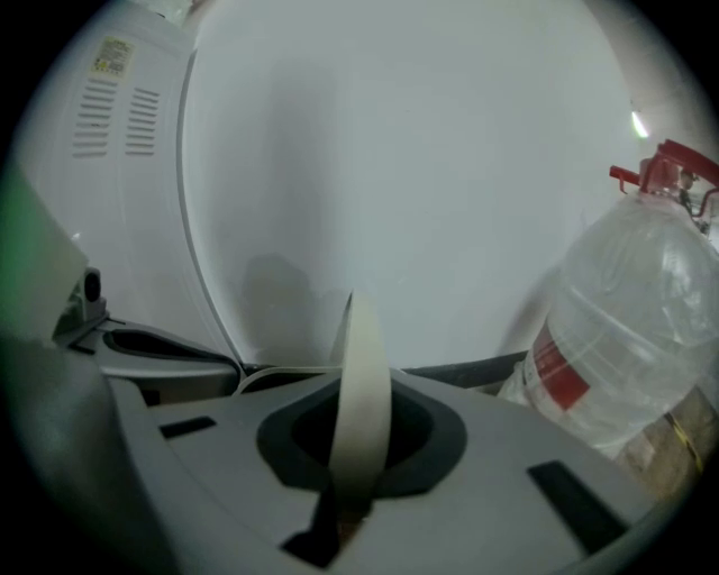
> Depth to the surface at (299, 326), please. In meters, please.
About 0.285 m.
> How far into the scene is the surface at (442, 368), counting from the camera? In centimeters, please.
Around 32.3 cm.
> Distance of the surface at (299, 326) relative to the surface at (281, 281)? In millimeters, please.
About 88 mm apart.
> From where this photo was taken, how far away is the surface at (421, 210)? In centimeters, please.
Approximately 20.1 cm.
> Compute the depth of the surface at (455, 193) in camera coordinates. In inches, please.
7.4 in, roughly.
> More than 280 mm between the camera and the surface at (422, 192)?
no
